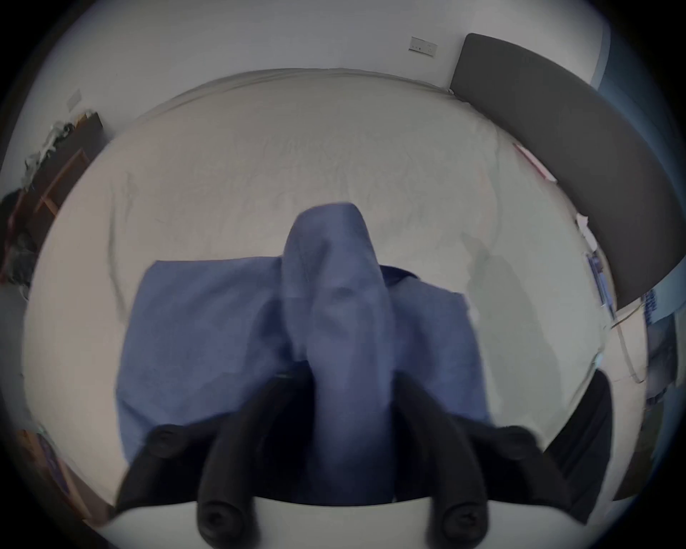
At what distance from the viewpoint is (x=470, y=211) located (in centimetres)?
24.0

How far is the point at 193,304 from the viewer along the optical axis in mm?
160

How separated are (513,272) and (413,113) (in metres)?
0.47

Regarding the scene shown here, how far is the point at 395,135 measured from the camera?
1.031 feet

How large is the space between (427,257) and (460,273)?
0.136 ft

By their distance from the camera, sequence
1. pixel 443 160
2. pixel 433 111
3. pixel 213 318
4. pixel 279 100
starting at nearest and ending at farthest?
pixel 213 318 → pixel 443 160 → pixel 279 100 → pixel 433 111

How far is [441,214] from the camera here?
22.6cm

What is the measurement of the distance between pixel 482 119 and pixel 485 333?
3.133 feet

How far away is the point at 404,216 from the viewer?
21.6 centimetres

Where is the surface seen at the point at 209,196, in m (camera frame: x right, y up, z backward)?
(-0.167, 0.099, -0.205)

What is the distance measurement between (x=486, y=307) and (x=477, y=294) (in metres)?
0.02

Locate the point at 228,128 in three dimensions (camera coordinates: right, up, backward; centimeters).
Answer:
(-23.2, 29.7, -29.6)

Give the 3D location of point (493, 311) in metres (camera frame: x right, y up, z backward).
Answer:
(0.160, -0.039, -0.177)

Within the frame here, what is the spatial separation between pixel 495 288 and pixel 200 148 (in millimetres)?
503

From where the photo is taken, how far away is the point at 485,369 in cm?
15.0

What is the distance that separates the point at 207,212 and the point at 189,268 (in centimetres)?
6.7

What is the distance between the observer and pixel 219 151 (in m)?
0.25

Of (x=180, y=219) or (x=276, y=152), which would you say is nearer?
(x=180, y=219)

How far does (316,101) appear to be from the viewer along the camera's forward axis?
0.38 metres

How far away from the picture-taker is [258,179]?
0.22m

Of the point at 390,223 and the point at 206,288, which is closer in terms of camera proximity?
the point at 206,288

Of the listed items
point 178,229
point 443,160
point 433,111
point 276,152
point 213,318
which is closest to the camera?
point 213,318

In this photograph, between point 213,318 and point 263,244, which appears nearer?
point 213,318
